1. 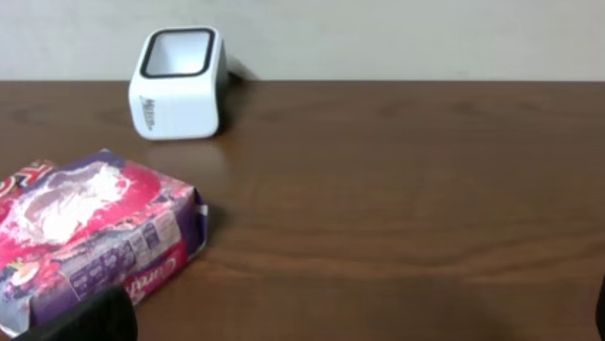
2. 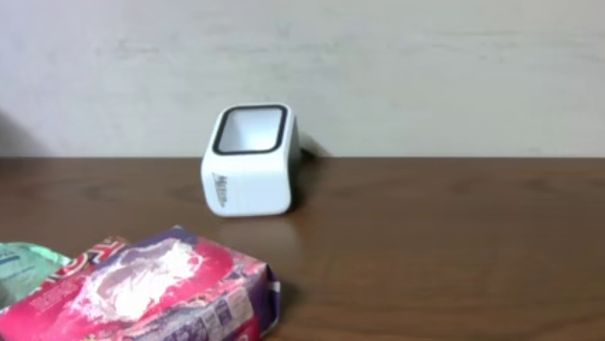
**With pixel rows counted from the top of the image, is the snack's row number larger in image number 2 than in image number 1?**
yes

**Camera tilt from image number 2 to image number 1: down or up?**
down

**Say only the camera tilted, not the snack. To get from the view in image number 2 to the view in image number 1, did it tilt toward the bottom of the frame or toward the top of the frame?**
toward the bottom of the frame

